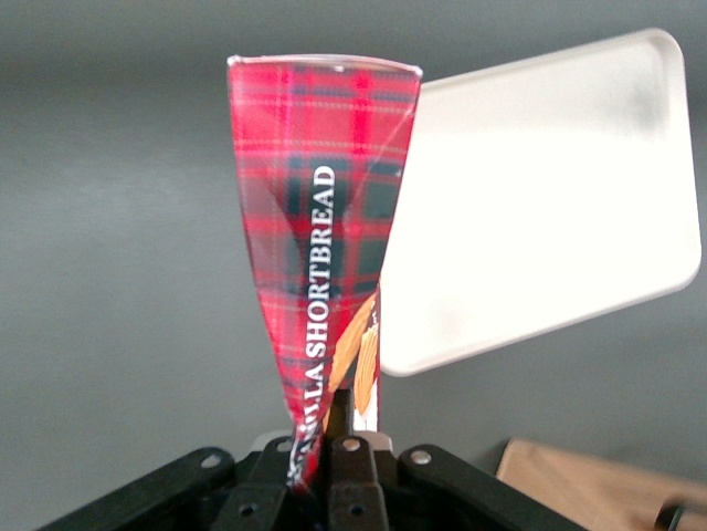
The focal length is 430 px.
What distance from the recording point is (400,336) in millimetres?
430

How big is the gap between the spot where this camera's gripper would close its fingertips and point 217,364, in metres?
0.27

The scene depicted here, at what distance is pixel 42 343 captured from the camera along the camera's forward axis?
37.6cm

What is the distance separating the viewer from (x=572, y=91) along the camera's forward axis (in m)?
0.42

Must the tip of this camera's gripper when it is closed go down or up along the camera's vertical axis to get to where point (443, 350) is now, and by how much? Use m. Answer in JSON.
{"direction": "down", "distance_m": 0.029}

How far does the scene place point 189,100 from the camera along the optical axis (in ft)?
1.21

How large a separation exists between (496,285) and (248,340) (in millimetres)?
254

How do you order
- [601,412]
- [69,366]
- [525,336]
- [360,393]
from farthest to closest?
1. [601,412]
2. [525,336]
3. [69,366]
4. [360,393]

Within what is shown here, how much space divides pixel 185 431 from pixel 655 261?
523 mm

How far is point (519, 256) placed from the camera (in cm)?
43.8

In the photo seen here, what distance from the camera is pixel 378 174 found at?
0.291ft

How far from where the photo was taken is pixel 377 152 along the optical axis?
0.09m

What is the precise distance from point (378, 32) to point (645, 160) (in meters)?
0.31

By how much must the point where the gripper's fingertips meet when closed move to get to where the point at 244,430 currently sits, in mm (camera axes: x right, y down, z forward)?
(-98, 104, 256)

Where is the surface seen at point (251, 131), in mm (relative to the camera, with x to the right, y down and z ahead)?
(-21, -29, 87)

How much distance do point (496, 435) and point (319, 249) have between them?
45.1 cm

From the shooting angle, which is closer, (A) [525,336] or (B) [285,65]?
(B) [285,65]

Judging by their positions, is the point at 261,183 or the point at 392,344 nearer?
the point at 261,183

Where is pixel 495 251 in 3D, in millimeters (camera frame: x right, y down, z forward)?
(140, -20, 433)

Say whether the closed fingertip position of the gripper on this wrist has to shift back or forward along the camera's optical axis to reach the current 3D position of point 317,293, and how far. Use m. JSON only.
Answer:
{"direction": "back", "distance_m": 0.072}

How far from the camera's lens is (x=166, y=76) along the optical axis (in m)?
0.36

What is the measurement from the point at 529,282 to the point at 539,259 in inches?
1.02

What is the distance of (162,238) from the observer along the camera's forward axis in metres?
0.38

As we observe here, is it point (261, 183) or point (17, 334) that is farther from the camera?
point (17, 334)

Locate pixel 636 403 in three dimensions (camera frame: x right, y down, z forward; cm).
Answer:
(32.4, 15.2, 49.2)

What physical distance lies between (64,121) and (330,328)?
14.89 inches

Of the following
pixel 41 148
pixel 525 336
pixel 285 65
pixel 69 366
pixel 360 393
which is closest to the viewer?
pixel 285 65
